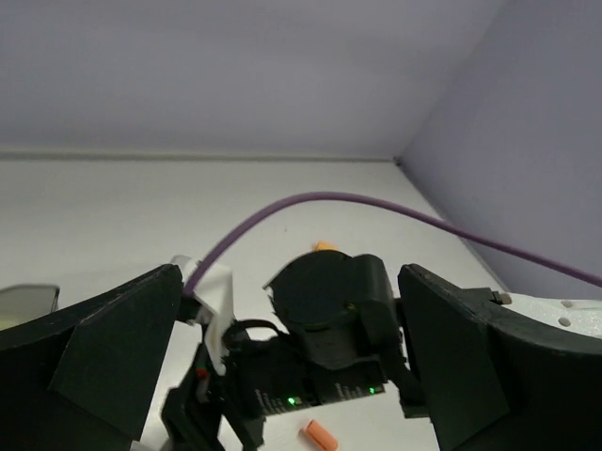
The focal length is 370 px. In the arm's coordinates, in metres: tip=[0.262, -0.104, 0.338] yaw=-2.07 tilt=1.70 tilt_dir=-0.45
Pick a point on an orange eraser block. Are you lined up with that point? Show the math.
Orange eraser block: at (314, 431)
Going straight down, the gripper lands at: (211, 411)
Error right in the image: about 0.148 m
Error up in the image: about 0.057 m (measured in the arm's xy plane; from this camera angle, the point appears below the landing spot)
Image right, in the arm's axes = (cos(yaw), sin(yaw)) = (cos(-2.07), sin(-2.07)) = (-0.479, -0.878)
Image up, in the arm's axes = (-sin(yaw), cos(yaw)) = (0.878, -0.479)
Move = error right * image right + error up * image up = 0.148 * (-0.479, -0.878) + 0.057 * (0.878, -0.479) = (-0.021, -0.157) m
New position = tip + move = (0.262, -0.104) + (-0.021, -0.157) = (0.241, -0.261) m
Length of the move = sqrt((-0.021)^2 + (-0.157)^2) = 0.158 m
Lined up (within 0.02 m)? 0.158 >= 0.02, so no
